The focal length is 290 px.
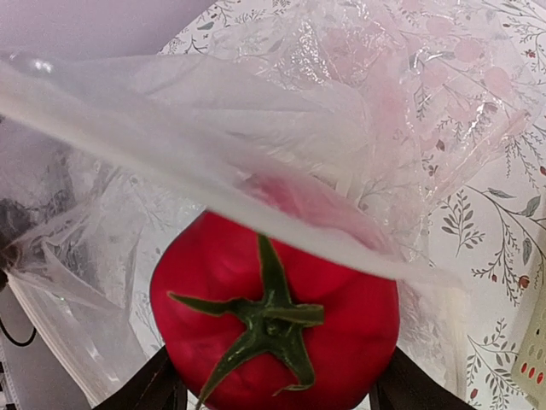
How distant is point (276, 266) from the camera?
67 mm

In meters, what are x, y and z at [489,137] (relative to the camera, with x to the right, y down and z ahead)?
(0.201, -0.061, 0.215)

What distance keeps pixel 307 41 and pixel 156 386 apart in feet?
1.172

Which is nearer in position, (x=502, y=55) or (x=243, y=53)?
(x=502, y=55)

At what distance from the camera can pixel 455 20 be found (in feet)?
0.834

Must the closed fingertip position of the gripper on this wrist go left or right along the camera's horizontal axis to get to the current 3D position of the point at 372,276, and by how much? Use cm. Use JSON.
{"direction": "right", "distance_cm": 2.4}

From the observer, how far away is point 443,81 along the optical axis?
24.4 centimetres

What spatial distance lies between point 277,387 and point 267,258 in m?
0.033

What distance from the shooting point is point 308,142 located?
27.6 cm

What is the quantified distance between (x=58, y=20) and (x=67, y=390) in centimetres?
58.2

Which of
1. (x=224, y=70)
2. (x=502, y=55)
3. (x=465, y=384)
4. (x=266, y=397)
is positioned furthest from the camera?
(x=224, y=70)

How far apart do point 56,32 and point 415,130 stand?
52.4cm

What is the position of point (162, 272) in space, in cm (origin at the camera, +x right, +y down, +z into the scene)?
(-3.1, 1.9, 7.6)

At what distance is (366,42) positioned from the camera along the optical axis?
0.286m

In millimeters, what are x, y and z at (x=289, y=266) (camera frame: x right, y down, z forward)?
(4, 15, 67)

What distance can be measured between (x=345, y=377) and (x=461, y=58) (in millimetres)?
326

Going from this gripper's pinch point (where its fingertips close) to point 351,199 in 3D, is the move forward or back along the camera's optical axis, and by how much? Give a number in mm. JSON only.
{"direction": "forward", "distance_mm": 157}

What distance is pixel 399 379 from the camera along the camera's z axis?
64 mm

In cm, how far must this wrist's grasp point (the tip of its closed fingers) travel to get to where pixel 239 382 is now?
3.4

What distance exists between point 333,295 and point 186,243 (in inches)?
1.63

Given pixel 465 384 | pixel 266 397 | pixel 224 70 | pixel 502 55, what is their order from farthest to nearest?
pixel 224 70, pixel 502 55, pixel 465 384, pixel 266 397

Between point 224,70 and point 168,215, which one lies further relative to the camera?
point 224,70

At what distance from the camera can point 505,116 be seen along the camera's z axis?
212 millimetres

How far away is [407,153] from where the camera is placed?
241mm

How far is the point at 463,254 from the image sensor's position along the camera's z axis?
0.203 m

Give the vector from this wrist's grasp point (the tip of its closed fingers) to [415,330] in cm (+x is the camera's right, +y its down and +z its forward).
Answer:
(11.1, 4.9, 10.5)

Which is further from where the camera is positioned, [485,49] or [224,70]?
[224,70]
